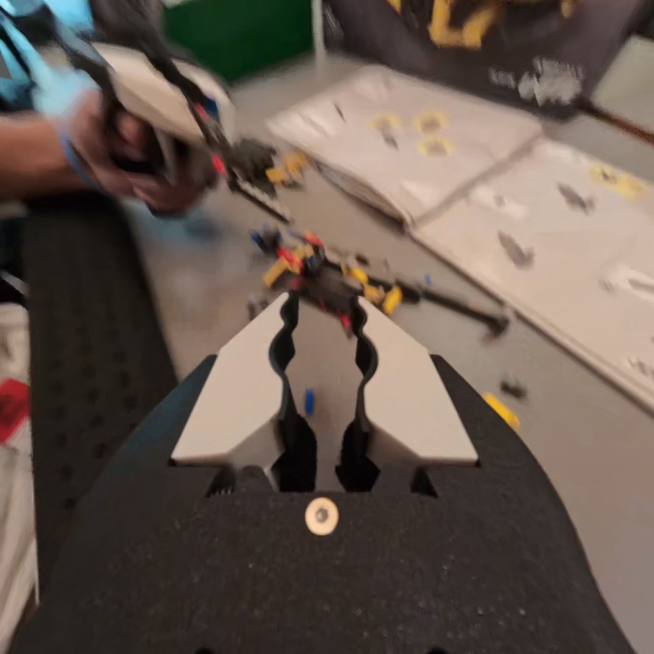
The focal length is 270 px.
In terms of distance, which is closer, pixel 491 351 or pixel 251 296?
pixel 491 351

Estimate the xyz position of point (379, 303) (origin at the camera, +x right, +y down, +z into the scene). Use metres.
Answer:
(0.043, -0.019, 0.224)

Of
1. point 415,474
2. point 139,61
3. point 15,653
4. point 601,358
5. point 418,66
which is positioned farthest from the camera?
point 418,66

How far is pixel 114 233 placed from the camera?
280 mm

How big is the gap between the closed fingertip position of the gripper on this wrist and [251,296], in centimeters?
11.7

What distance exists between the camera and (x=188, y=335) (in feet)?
0.77

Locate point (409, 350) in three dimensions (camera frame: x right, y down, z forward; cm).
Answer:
(2.9, 0.8, 9.6)

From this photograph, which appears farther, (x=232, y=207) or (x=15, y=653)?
(x=232, y=207)

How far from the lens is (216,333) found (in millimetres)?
233

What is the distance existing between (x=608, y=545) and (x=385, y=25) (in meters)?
0.56

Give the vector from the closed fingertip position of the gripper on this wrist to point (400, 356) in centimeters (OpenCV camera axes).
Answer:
(2.6, 2.5, -5.9)

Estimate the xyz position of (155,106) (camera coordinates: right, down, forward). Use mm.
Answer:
(-89, -114, 142)

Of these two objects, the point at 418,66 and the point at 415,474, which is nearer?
the point at 415,474

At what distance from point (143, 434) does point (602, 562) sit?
0.23m

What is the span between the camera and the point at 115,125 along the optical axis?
0.17 meters

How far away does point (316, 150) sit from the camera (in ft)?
1.06

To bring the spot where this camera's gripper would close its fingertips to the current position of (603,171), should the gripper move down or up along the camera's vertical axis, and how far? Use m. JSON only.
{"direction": "up", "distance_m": 0.131}

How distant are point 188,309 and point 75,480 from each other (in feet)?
0.46

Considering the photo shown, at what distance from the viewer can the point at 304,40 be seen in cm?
42.9

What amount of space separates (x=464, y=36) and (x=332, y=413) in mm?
441

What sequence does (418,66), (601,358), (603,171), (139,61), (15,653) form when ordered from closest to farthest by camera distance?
(15,653), (139,61), (601,358), (603,171), (418,66)

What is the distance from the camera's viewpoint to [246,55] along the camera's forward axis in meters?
0.41

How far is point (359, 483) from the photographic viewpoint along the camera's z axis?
0.17 meters

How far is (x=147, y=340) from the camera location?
219mm

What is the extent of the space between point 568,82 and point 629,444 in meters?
0.35

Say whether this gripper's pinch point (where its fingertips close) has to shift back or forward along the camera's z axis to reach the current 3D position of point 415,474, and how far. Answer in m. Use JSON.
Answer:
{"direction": "back", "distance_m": 0.088}

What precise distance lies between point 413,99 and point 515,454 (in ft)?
1.43
